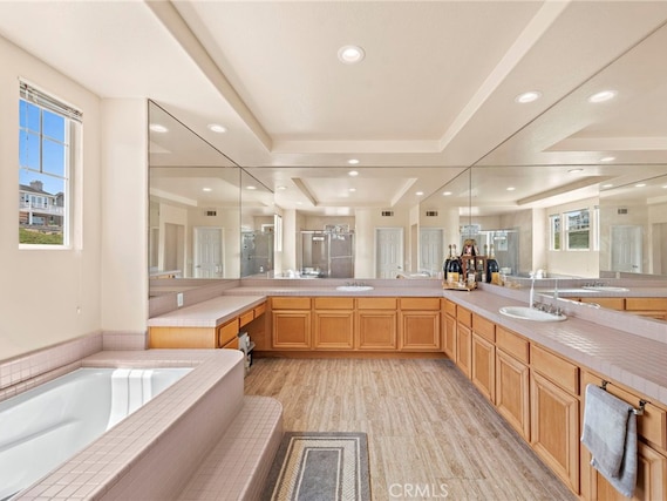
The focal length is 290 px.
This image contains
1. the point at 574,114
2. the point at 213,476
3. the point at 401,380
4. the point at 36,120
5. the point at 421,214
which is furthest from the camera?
the point at 421,214

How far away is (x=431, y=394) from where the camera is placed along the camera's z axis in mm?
2678

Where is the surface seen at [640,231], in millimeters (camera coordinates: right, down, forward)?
(1688, -103, 1524)

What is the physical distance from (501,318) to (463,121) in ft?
5.47

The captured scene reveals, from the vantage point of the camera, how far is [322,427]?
2200 mm

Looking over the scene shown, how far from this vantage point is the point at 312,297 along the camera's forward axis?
142 inches

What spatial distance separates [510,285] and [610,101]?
5.72 feet

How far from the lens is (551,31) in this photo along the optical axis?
4.58ft

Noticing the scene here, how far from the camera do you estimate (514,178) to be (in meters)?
3.17

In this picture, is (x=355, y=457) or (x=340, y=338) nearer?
(x=355, y=457)

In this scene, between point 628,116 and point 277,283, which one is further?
point 277,283

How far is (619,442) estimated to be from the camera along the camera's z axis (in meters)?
1.10

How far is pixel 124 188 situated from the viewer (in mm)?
2235

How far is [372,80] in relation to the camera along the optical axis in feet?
7.00

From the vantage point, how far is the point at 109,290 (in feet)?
7.37

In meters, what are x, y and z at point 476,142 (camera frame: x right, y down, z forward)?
(1.42, -1.06, 2.82)

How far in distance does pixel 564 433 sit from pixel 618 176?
64.4 inches

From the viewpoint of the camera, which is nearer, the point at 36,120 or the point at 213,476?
the point at 213,476

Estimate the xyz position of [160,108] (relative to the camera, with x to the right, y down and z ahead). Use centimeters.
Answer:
(-133, -110, 234)

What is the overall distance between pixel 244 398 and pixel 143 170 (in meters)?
1.83

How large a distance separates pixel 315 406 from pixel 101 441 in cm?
163

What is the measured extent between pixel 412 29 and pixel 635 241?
5.65 feet

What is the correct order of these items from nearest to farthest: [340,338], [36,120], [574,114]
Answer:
[36,120], [574,114], [340,338]
